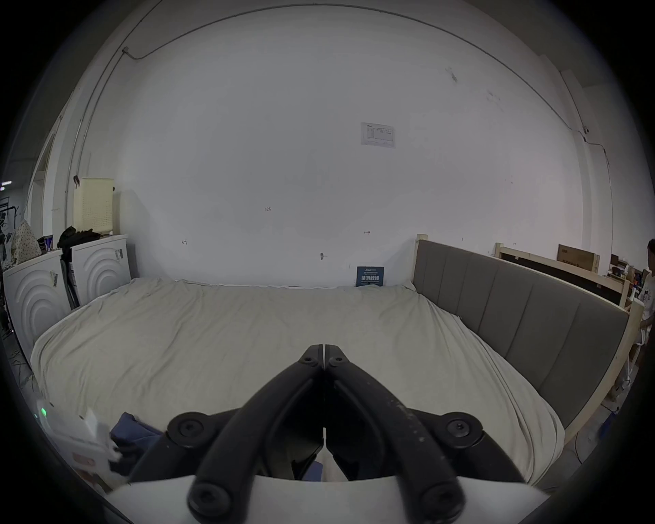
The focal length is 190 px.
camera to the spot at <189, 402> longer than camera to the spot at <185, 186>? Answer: No
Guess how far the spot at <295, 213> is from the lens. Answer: 44.6 inches
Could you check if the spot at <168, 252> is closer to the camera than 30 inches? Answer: No
